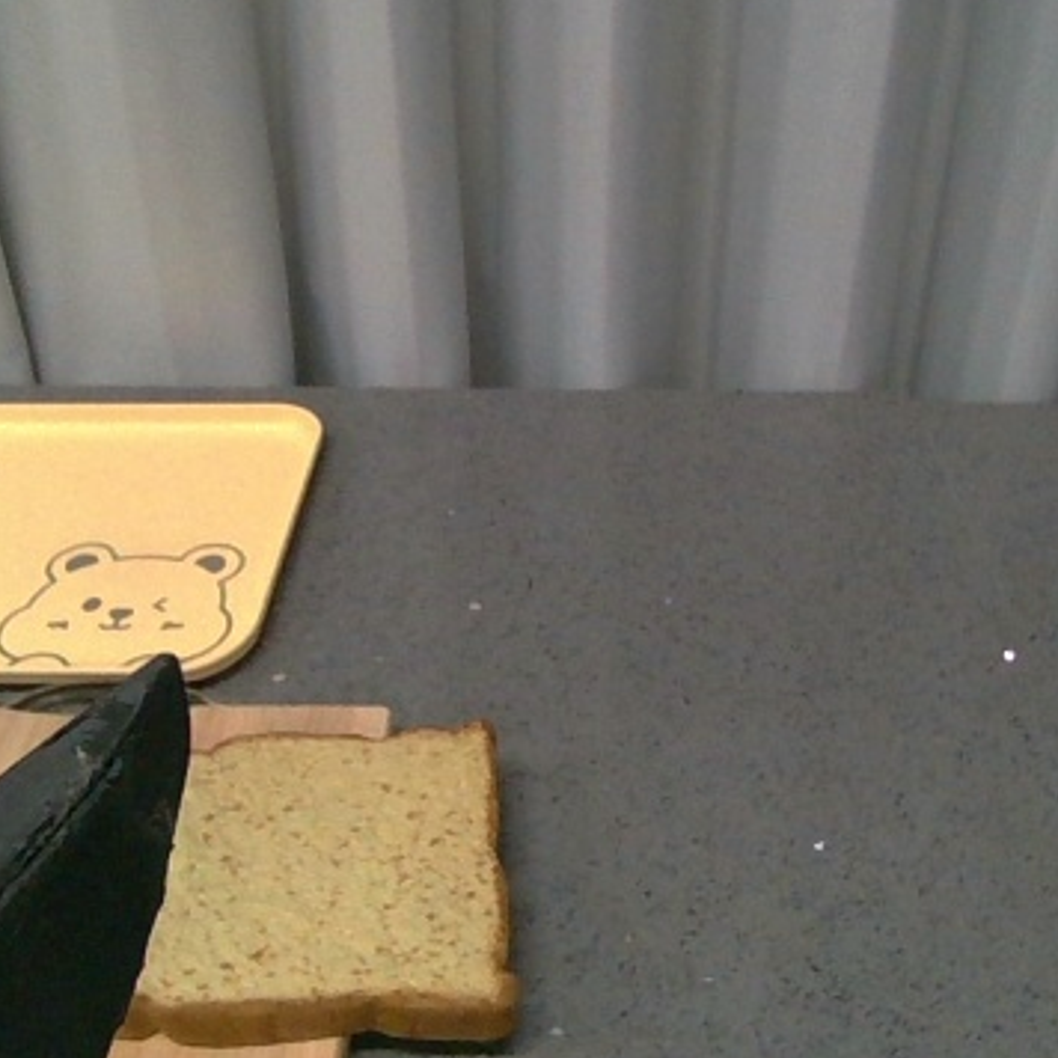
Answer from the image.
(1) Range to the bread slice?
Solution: about 38.8 cm
